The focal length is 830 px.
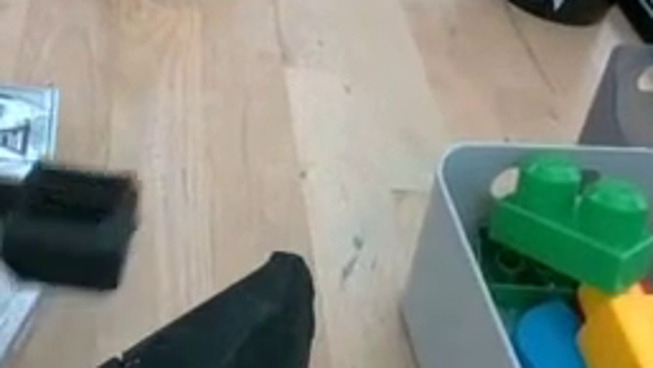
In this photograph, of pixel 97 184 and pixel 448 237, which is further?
pixel 448 237

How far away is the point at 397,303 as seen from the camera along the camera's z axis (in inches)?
14.94

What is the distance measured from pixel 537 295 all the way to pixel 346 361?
0.287 ft

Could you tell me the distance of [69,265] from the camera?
23.2 centimetres

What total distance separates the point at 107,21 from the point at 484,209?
0.823 ft

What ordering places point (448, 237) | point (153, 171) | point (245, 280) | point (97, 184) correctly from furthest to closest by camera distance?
1. point (153, 171)
2. point (448, 237)
3. point (97, 184)
4. point (245, 280)

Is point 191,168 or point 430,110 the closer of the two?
point 191,168

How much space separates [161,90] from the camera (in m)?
0.45

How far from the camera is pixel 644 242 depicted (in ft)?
1.06

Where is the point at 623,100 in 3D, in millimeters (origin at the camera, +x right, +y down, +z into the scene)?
(166, -47, 441)

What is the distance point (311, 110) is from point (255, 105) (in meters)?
0.03

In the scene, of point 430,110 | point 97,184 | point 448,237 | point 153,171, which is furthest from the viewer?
point 430,110

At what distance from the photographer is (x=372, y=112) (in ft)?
1.57

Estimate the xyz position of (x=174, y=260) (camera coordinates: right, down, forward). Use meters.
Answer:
(-0.065, 0.033, 0.370)

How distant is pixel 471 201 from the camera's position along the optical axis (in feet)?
1.18

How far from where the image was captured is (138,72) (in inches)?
17.96

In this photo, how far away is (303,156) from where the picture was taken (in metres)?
0.44

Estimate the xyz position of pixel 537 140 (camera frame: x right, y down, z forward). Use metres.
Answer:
(0.131, -0.027, 0.497)

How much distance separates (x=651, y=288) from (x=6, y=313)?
27.8cm

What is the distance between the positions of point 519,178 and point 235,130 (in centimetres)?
16.0

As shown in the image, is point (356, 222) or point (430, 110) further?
point (430, 110)

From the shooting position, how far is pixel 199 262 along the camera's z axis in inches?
14.66

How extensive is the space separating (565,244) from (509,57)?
258mm
